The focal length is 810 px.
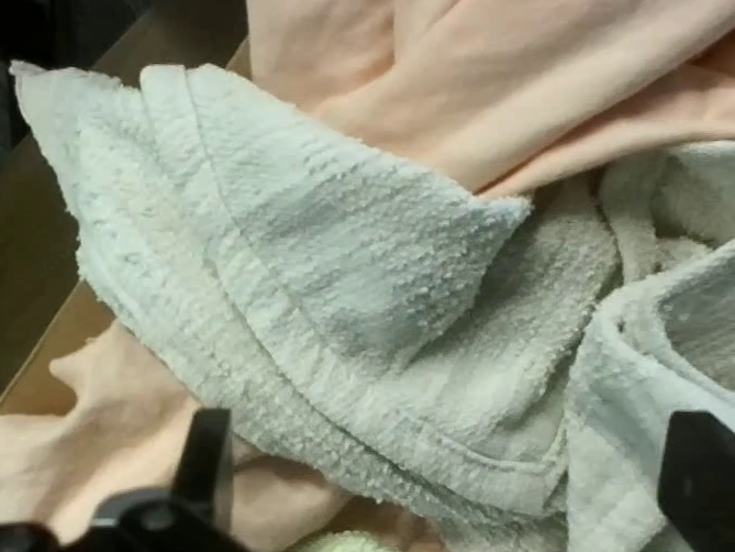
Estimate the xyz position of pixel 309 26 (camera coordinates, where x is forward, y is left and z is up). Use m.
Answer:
(0.240, 0.018, 0.073)

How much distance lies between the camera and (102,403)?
22.7cm

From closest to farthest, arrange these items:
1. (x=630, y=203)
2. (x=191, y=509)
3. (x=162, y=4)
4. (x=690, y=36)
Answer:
(x=191, y=509) → (x=690, y=36) → (x=630, y=203) → (x=162, y=4)

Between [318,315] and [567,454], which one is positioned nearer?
[318,315]

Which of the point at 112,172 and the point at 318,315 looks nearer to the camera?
the point at 318,315

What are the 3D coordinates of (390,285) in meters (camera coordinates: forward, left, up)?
(0.212, -0.006, -0.003)

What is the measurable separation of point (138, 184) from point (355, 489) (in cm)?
11.3

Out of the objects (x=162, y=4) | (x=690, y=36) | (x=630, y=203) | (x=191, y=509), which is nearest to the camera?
(x=191, y=509)

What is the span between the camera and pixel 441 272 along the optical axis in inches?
8.24

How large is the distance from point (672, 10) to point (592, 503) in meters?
0.134

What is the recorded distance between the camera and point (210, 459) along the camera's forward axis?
13.1cm

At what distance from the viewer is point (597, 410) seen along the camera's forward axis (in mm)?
227

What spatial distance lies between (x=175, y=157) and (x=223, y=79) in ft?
0.092

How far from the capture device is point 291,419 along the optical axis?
219 mm

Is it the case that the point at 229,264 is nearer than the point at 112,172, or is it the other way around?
the point at 229,264

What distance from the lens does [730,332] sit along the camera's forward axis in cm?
22.4

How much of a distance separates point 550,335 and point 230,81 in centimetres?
11.8

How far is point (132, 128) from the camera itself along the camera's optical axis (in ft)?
0.806

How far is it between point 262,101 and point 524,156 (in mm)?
73

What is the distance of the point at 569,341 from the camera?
235mm

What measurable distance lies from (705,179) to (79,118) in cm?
19.2

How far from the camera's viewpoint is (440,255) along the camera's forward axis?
0.680 ft

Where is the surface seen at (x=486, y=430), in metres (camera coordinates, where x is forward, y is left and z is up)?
(0.227, -0.033, -0.043)
